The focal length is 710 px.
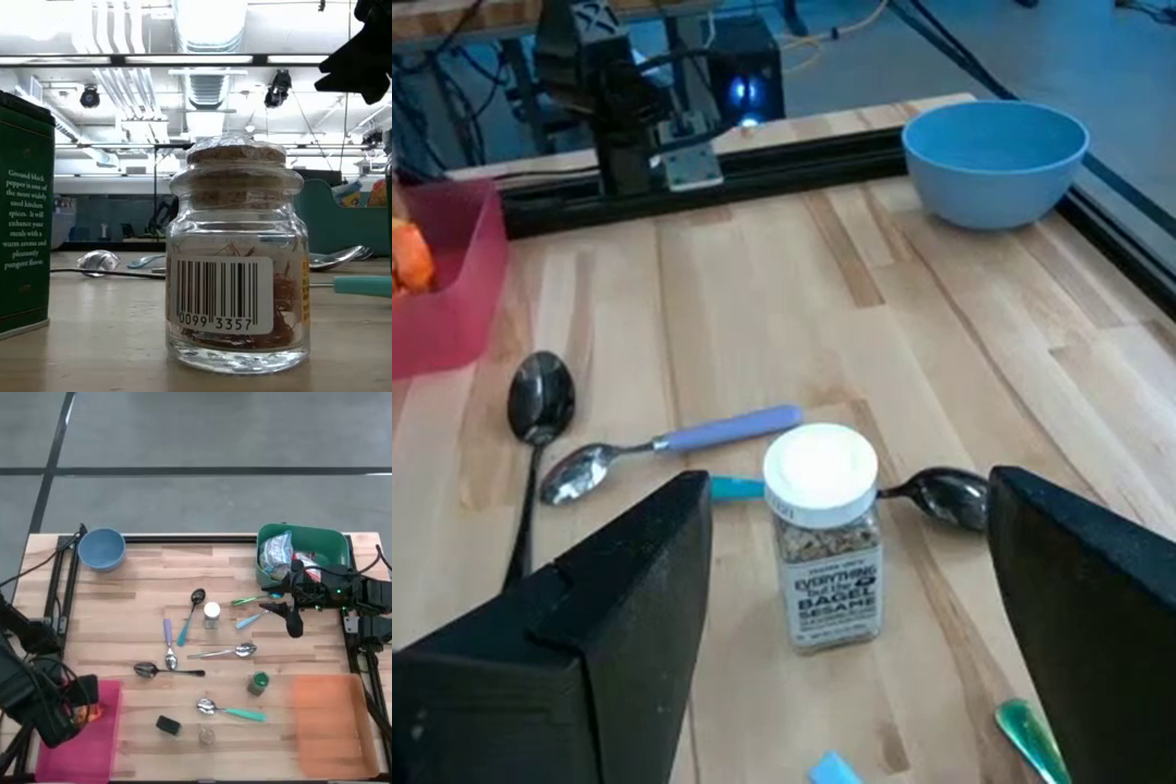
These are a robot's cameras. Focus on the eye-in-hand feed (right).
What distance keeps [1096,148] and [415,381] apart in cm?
274.6

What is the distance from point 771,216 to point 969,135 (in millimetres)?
193

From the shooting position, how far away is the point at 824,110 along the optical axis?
2.982 meters

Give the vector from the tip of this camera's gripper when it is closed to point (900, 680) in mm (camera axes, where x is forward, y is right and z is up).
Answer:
(211, 40, -113)

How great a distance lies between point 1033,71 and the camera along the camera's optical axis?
3319 mm

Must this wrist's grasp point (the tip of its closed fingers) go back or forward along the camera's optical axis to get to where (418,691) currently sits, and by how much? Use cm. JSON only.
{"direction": "back", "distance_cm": 7.1}

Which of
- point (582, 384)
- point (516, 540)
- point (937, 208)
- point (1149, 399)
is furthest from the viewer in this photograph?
point (937, 208)

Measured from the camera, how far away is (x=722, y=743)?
30.7 centimetres

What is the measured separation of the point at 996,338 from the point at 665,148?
36.0cm

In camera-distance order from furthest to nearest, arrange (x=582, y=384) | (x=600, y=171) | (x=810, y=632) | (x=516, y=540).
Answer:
1. (x=600, y=171)
2. (x=582, y=384)
3. (x=516, y=540)
4. (x=810, y=632)

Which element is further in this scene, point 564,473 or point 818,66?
point 818,66

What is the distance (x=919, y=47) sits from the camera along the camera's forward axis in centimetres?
351.2

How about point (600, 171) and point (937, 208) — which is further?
point (600, 171)

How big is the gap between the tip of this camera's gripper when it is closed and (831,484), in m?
0.161

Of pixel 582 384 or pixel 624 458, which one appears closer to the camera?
pixel 624 458

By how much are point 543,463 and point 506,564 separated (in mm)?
74

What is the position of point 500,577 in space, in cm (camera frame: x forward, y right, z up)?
(38.1, -15.1, -9.9)

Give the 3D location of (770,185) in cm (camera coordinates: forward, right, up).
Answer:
(67.9, -1.3, 19.8)

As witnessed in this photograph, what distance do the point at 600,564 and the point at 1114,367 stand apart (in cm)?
45.6

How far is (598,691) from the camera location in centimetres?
6.2

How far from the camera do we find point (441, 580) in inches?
15.07

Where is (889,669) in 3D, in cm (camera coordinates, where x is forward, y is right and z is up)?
(32.5, 4.9, -12.7)

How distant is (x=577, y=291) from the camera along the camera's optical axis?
23.09 inches

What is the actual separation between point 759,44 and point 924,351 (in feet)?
7.132

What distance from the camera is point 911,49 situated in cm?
349.2

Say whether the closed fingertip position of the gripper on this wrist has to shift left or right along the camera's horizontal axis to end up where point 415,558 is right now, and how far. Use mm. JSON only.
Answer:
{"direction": "left", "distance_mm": 216}

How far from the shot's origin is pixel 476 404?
0.489 meters
